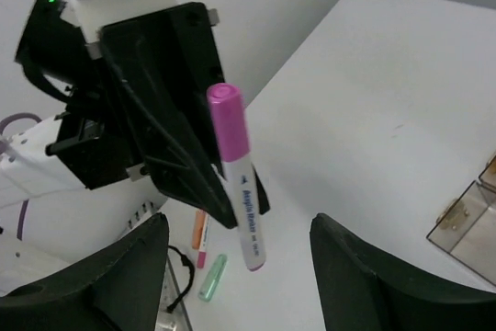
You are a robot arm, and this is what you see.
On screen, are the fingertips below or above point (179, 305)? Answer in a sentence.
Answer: In the picture, the fingertips are above point (179, 305).
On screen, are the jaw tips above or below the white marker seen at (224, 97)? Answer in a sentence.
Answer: The jaw tips appear below the white marker seen at (224, 97) in the photo.
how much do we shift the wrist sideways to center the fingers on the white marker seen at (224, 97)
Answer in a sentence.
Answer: With respect to the gripper tips, the lateral displacement of the white marker seen at (224, 97) is 0.5 cm to the left.
